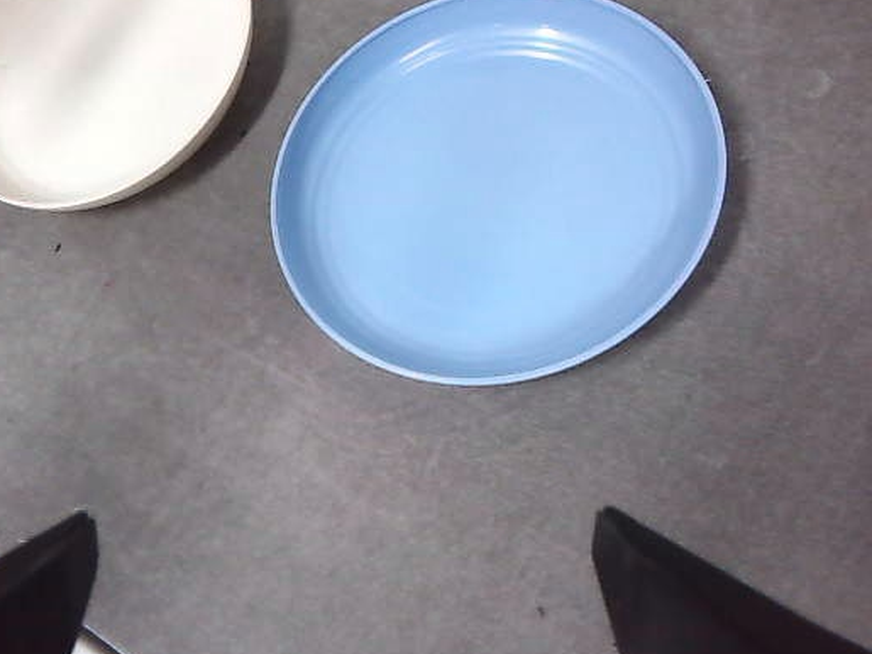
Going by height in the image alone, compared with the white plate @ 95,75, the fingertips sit lower.
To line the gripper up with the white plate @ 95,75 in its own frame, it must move 0.06 m up.
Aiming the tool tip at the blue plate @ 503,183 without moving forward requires 0.07 m to the right and 0.02 m up.
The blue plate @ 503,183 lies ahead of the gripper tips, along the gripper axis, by 0.26 m.
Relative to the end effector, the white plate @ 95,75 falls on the left.
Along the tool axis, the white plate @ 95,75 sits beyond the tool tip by 0.38 m.
